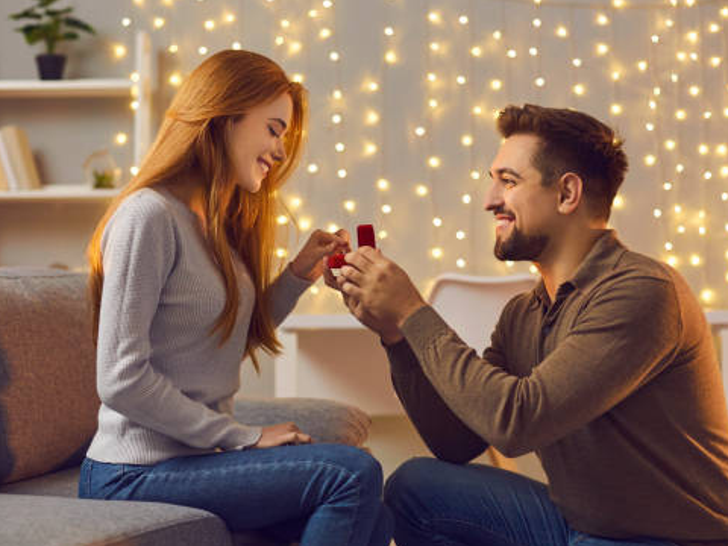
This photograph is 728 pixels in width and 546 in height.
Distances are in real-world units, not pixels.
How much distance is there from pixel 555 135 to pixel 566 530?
63cm

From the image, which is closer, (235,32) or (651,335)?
(651,335)

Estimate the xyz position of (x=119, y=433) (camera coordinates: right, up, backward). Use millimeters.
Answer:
(-379, -248, -1425)

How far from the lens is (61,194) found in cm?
318

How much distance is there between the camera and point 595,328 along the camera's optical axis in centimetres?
128

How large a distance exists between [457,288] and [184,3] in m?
1.57

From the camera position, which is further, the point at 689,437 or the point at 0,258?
the point at 0,258

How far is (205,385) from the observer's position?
1.48 metres

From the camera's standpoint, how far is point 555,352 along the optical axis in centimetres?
130

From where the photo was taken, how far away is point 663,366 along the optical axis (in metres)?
1.31

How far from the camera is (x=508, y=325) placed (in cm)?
162

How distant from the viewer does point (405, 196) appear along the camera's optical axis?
335cm

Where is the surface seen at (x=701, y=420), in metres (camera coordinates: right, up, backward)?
(0.48, -0.21, -1.31)

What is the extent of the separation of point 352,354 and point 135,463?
1.57 m

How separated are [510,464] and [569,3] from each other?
1.68 m

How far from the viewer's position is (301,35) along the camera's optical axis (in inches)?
133

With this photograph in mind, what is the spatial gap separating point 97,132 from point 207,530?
2.39 metres

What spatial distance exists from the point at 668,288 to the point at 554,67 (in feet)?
7.27

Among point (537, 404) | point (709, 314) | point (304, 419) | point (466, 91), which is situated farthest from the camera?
point (466, 91)

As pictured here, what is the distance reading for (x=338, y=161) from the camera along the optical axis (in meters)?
3.36

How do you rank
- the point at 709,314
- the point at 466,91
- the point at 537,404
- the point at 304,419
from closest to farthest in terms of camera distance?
the point at 537,404 → the point at 304,419 → the point at 709,314 → the point at 466,91

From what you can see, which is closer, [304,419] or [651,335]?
[651,335]

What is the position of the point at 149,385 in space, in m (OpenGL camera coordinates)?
(-0.32, -0.17, -1.36)
